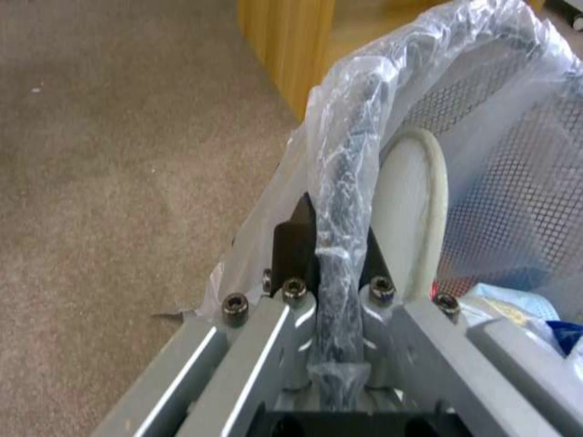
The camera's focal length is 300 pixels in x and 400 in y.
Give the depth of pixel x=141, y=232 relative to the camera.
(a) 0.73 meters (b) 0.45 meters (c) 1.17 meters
b
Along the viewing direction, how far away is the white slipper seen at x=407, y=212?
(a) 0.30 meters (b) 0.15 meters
b
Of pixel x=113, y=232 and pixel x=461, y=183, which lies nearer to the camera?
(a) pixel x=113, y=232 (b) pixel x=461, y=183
b
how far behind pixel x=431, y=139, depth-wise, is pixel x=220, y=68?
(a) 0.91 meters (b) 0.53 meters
b
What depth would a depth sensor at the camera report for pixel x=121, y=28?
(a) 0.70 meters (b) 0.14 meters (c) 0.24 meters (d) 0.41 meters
a
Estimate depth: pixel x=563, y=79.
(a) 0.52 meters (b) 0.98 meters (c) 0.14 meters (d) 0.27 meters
c
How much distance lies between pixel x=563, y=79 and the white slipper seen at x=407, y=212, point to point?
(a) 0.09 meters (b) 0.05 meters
a
